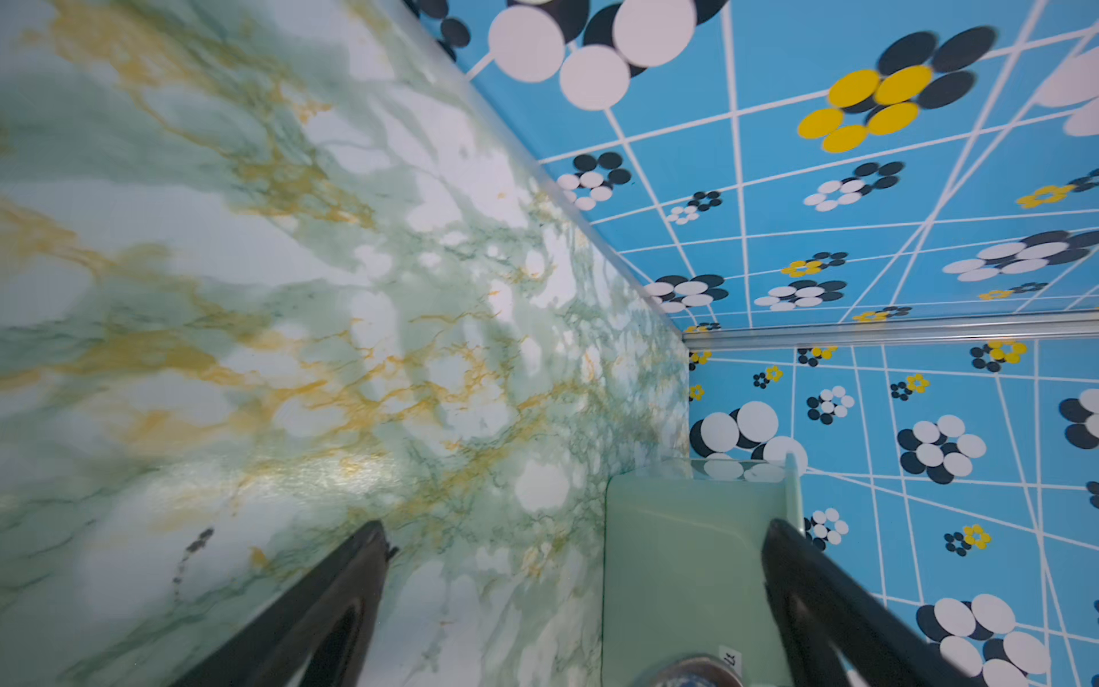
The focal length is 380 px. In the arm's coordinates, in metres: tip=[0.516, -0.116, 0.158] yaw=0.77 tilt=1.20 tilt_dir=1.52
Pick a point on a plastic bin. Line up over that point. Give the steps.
Plastic bin: at (671, 565)
Where the gripper would land: (268, 491)
Gap right in the picture ≈ 0.329 m
Gap up in the picture ≈ -0.110 m
Picture right, in the arm's axes = (cos(yaw), sin(yaw)) = (cos(0.77), sin(0.77)) = (0.718, 0.696)
Picture up, in the arm's axes = (-sin(yaw), cos(yaw)) = (-0.696, 0.718)
Move = gap right * picture right + gap up * picture up = 0.329 * (0.718, 0.696) + (-0.110) * (-0.696, 0.718) = (0.313, 0.150) m
Goal = tip + move = (0.516, -0.116) + (0.313, 0.150) = (0.829, 0.034) m
Length of the move = sqrt(0.313^2 + 0.150^2) = 0.347 m
Already lined up (within 0.02 m)? 0.347 >= 0.02, so no
